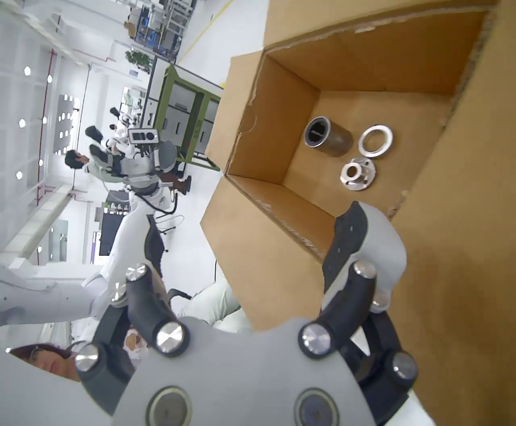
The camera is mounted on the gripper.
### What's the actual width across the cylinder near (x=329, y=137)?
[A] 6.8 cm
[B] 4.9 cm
[B]

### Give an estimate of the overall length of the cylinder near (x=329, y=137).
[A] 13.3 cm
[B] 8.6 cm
[B]

